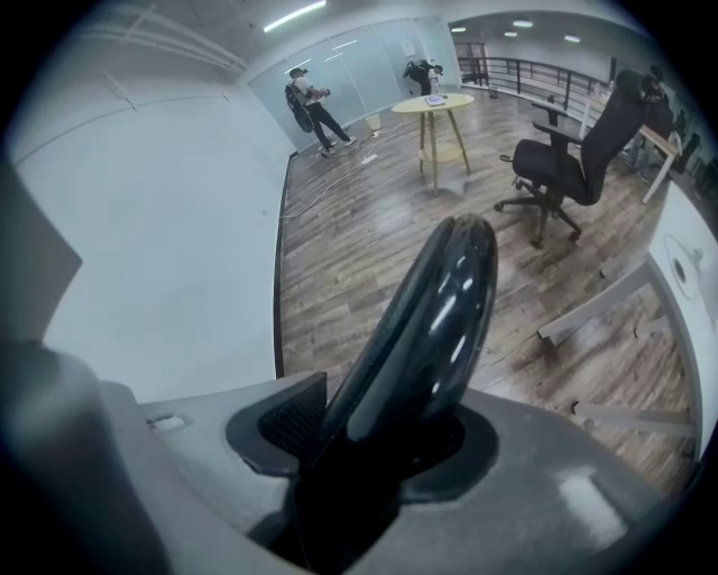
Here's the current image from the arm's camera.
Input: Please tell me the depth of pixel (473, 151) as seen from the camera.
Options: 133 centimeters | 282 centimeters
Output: 133 centimeters
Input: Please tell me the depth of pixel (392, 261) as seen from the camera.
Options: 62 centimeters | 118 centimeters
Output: 118 centimeters
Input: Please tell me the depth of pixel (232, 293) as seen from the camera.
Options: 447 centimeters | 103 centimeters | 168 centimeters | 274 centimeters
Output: 103 centimeters
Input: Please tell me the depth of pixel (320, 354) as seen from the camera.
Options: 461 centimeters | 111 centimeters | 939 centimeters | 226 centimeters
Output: 111 centimeters
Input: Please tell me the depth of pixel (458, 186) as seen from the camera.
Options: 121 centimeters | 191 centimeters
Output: 121 centimeters
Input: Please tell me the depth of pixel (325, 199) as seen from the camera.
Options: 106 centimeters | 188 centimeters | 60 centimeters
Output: 188 centimeters
